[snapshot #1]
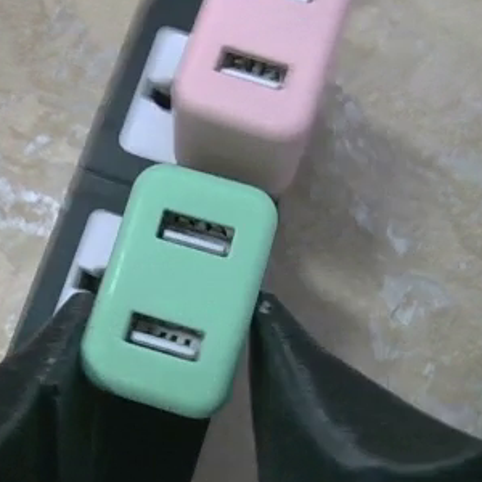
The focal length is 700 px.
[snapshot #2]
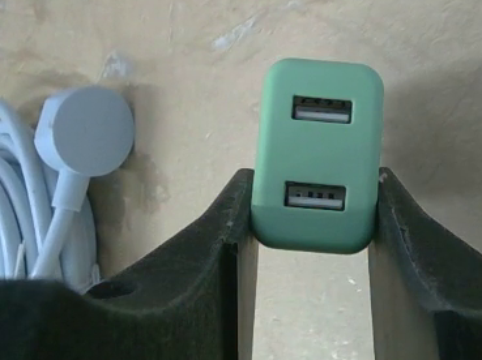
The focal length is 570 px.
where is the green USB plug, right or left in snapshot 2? right
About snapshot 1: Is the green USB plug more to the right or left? left
